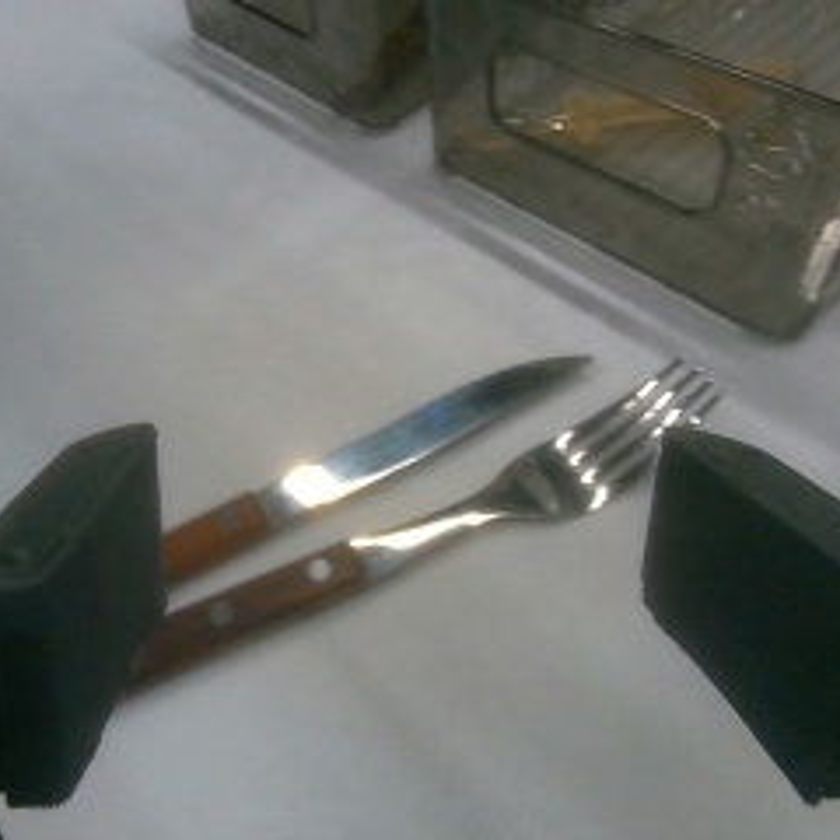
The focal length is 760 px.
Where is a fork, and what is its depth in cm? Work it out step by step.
Location: (568, 474)
Edge pixels: (134, 687), (716, 394)
Apparent span = sqrt((716 - 134)**2 + (687 - 394)**2) = 652 px
Real span ~ 18.0 cm
Depth = focal length * real span / apparent span = 760 * 18.0 / 652 = 21.0 cm
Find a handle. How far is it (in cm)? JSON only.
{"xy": [323, 579], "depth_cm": 19.4}
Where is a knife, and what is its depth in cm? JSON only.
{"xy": [215, 533], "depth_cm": 20.5}
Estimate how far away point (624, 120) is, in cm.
29.1
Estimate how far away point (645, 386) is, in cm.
22.4
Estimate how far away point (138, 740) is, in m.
0.184
